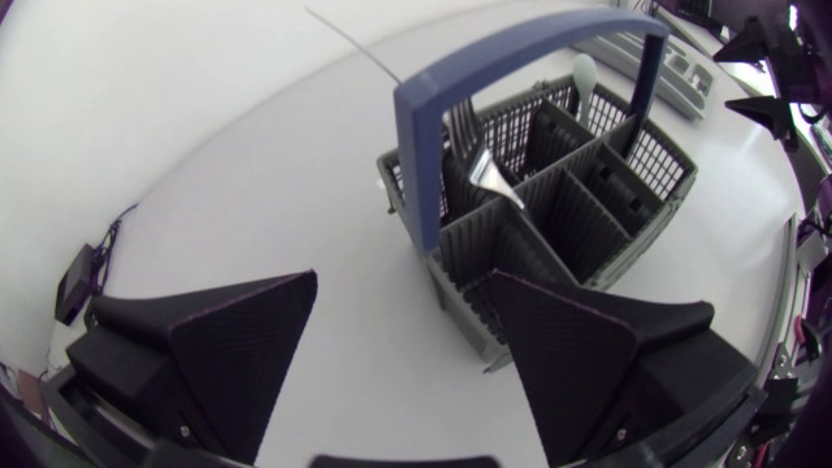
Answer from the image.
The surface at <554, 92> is eleven centimetres above the table.
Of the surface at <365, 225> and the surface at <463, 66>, the surface at <365, 225> is lower.
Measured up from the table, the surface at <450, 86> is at twenty-one centimetres.
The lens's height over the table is twenty-six centimetres.
